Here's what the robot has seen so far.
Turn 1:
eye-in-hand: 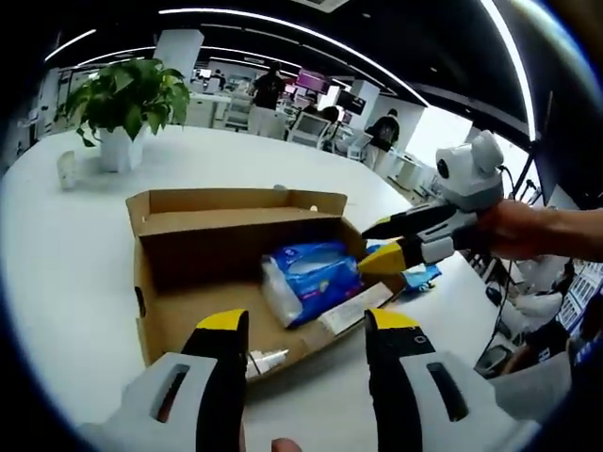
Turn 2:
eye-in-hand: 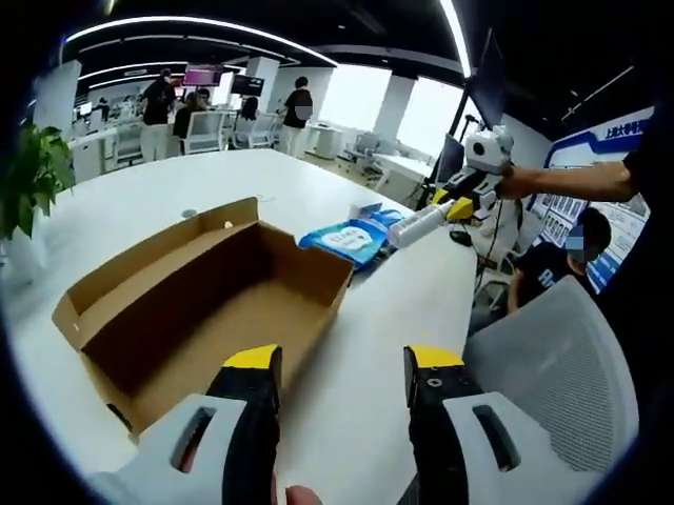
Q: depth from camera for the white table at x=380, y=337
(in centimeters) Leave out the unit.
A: 30.0
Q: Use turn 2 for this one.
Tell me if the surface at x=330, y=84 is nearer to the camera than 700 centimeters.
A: yep
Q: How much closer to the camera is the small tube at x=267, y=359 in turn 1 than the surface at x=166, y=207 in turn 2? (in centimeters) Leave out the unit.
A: 23.8
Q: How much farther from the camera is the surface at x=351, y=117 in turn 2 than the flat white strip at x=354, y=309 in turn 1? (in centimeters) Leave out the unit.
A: 452.3
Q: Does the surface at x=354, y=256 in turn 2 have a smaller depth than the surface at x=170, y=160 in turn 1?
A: yep
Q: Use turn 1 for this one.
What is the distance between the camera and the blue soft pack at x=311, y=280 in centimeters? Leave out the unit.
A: 23.0
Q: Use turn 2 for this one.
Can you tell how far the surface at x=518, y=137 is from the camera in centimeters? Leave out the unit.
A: 291.2
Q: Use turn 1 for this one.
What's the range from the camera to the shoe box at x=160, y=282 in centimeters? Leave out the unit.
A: 19.0
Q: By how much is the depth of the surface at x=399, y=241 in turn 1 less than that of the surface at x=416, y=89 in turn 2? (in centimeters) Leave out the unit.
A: 362.6
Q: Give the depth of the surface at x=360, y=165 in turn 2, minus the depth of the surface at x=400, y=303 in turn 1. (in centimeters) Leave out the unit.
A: 405.8
